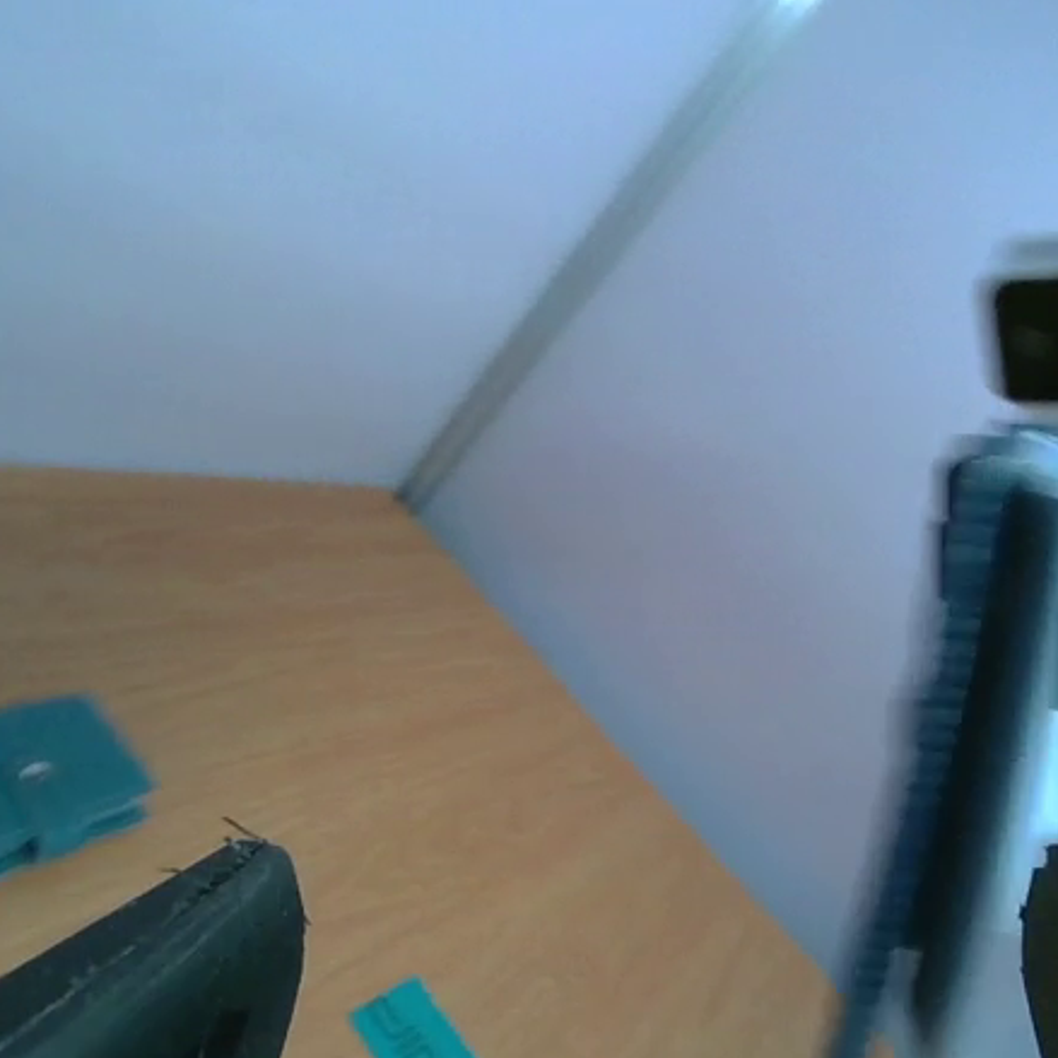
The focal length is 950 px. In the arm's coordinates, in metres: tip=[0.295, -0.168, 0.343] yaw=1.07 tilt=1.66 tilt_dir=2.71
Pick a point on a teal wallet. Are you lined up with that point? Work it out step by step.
Teal wallet: at (1, 791)
Going straight down, the gripper lands: below the picture
Offset right in the picture ~ -0.129 m
Offset up in the picture ~ 0.268 m
Picture right, in the arm's axes = (cos(yaw), sin(yaw)) = (cos(1.07), sin(1.07)) = (0.480, 0.877)
Picture up, in the arm's axes = (-sin(yaw), cos(yaw)) = (-0.877, 0.480)
Move = offset right * picture right + offset up * picture up = -0.129 * (0.480, 0.877) + 0.268 * (-0.877, 0.480) = (-0.297, 0.016) m
New position = tip + move = (0.295, -0.168) + (-0.297, 0.016) = (-0.002, -0.152) m
Length of the move = sqrt((-0.297)**2 + 0.016**2) = 0.297 m
Lined up (within 0.02 m)? 0.297 >= 0.02, so no
